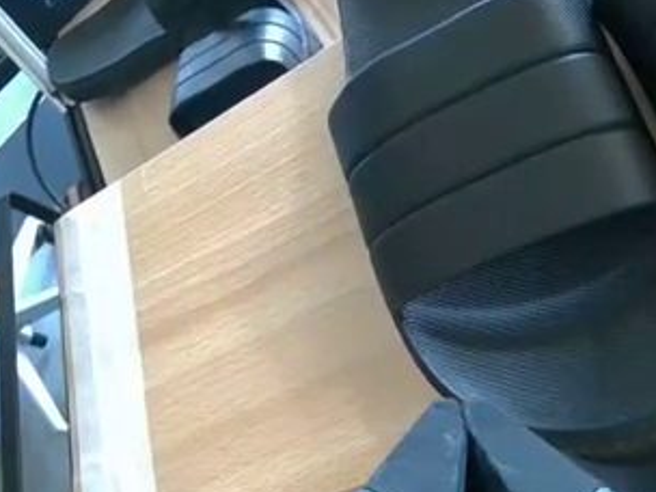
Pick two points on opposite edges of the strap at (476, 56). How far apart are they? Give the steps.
Real size ≈ 8.9 cm
Edge pixels: (331, 129), (588, 1)
Size in pixels = sqrt((588 - 331)^2 + (129 - 1)^2) = 287 px
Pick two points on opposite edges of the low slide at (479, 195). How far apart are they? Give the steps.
Real size ≈ 9.0 cm
Edge pixels: (368, 246), (641, 122)
Size in pixels = sqrt((641 - 368)^2 + (246 - 122)^2) = 300 px
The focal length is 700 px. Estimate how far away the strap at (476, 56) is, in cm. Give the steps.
Distance = focal length * real size / size in pixels = 700 * 8.9 / 287 = 21.7 cm
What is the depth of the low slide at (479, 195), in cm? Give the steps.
Distance = focal length * real size / size in pixels = 700 * 9.0 / 300 = 21.0 cm
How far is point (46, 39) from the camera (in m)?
0.704
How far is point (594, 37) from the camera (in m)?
0.201
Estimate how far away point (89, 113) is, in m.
0.653
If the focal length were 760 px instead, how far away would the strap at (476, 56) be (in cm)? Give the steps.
Distance = focal length * real size / size in pixels = 760 * 8.9 / 287 = 23.6 cm
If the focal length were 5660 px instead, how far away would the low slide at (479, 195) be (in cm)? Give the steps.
Distance = focal length * real size / size in pixels = 5660 * 9.0 / 300 = 169.8 cm
